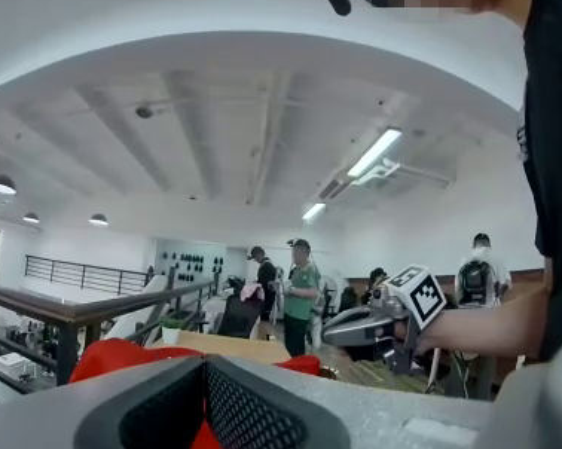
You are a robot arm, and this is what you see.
Query: What's the depth of the spot at column 210, row 150 in this frame?
Result: 4.21 m
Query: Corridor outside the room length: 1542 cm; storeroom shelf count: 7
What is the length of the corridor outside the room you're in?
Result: The corridor is 1542 cm long.
Query: Tell me: the spot at column 97, row 271 or the spot at column 8, row 295, which is nearer the camera?
Result: The spot at column 8, row 295
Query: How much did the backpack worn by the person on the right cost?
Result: I can't tell its price from the picture.
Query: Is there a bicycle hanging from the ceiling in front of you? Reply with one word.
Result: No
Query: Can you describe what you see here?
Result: A wide-angle view of a bright indoor space with white walls, several people standing around, a dark railing on the left, and an arm beside a grey device carrying a black-and-white marker cube.
Query: Between the point at pixel column 122, row 357 and the spot at column 373, row 314, which is nearer the lens?
Result: The point at pixel column 122, row 357
